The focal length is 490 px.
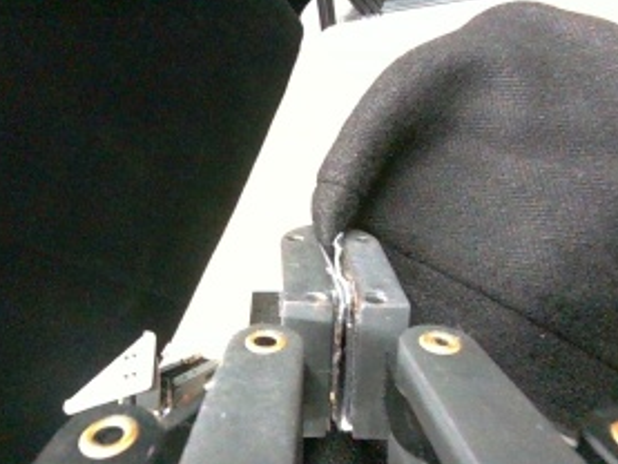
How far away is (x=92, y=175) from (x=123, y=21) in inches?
14.77

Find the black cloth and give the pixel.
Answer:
(549,179)

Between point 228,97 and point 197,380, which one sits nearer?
point 197,380

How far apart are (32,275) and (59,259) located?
70 mm

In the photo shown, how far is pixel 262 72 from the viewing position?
1.443 meters

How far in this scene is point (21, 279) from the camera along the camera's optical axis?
111.3 centimetres

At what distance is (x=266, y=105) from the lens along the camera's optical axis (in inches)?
58.49

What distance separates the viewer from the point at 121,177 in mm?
1217

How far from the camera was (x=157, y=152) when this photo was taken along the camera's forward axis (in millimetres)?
1269

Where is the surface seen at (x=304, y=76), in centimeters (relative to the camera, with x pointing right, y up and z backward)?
(-0.7, 22.3, -70.0)

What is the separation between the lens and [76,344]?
125.0 cm

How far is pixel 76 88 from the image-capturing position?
3.576 feet

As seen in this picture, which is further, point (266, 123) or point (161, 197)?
point (266, 123)

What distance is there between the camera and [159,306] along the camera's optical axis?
1.394 meters

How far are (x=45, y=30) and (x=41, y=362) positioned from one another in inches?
31.59

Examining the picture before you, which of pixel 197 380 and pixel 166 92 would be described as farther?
pixel 166 92

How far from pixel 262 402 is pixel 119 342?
55.45 inches

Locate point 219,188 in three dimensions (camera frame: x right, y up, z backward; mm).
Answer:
(-268, 130, -1439)
